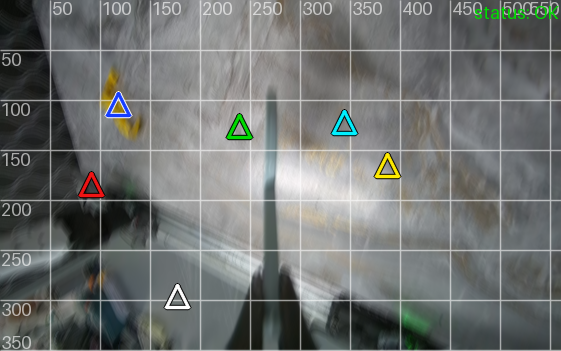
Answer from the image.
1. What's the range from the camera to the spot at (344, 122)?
Looks like 22.4 centimetres.
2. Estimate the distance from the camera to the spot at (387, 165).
Maybe 21.7 centimetres.
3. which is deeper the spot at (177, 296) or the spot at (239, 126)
The spot at (177, 296) is farther.
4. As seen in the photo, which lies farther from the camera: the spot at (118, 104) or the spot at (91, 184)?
The spot at (91, 184) is further away.
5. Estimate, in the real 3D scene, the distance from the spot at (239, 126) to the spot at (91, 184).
Estimated: 57.5 centimetres.
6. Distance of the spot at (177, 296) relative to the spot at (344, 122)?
~58.3 centimetres
